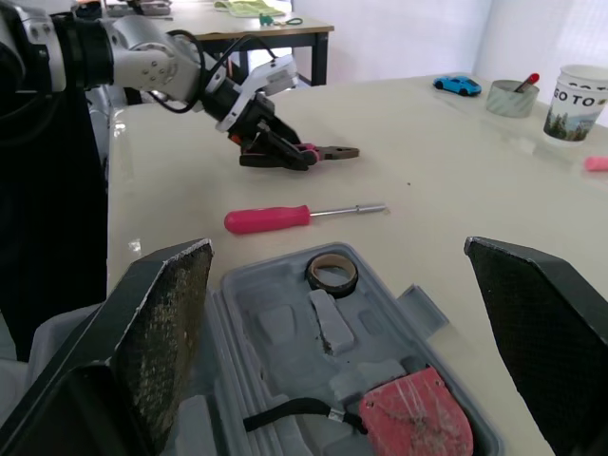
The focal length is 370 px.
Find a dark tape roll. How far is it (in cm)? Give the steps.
Pixel: (326, 260)
Edges: (307, 264), (357, 283)
Apparent size = sqrt((357 - 307)^2 + (283 - 264)^2) = 53 px
Actual size ≈ 4.4 cm
Distance = focal length * actual size / apparent size = 370 * 4.4 / 53 = 30.7 cm
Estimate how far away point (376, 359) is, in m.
0.250
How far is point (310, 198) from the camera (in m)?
0.425
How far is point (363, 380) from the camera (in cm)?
23.6
